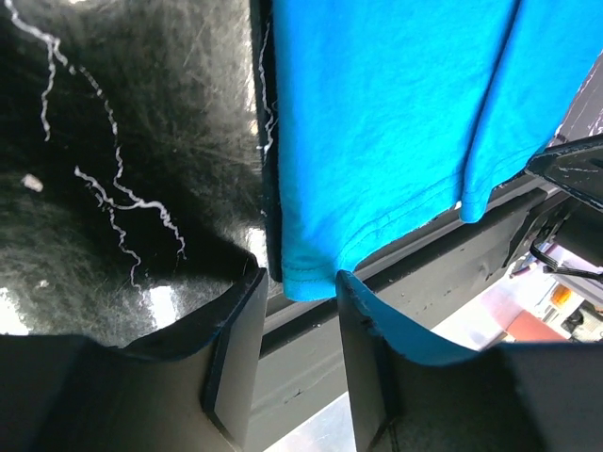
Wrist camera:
Along the optical axis, the spot at pixel (579,299) is offset behind the spot at pixel (495,48) by 78.4 centimeters.
